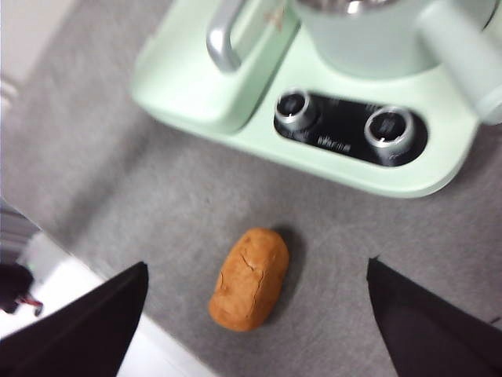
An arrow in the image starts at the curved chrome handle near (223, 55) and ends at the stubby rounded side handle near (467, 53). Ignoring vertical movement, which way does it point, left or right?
right

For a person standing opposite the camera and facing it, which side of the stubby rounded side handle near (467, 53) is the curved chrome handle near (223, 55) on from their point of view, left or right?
right

